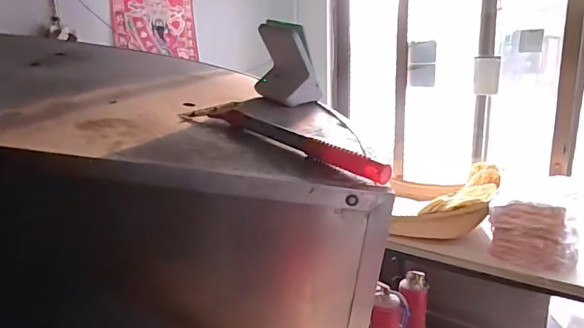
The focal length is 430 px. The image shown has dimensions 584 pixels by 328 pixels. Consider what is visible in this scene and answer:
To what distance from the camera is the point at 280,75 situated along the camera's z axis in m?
0.840

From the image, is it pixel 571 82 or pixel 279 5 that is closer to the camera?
pixel 571 82

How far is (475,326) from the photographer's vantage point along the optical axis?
2053 mm

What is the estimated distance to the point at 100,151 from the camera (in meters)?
0.500

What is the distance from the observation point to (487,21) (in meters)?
1.957

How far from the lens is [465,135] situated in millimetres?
2211

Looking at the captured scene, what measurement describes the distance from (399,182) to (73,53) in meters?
1.762

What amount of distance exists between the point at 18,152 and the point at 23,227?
0.112 m

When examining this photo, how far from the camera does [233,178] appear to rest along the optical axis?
478 millimetres

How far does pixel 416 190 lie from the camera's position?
7.641 ft

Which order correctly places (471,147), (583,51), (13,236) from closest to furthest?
(13,236)
(583,51)
(471,147)

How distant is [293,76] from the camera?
819mm

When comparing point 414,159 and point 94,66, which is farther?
point 414,159

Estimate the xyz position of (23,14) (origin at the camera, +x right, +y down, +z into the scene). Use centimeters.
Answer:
(-90.5, -50.7, 148.5)

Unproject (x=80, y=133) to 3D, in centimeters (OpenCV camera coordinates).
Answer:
(-26.1, -3.8, 54.2)

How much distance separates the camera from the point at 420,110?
223.4 centimetres

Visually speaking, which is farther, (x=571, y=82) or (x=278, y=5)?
(x=278, y=5)

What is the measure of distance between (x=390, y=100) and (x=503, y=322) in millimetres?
1239

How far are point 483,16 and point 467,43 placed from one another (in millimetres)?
136

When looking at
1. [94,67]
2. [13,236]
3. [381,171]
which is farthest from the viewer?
[94,67]

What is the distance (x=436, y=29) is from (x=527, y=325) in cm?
148.8

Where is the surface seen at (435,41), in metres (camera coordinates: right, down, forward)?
(0.703, -0.600, 2.072)

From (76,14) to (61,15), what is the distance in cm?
5.1
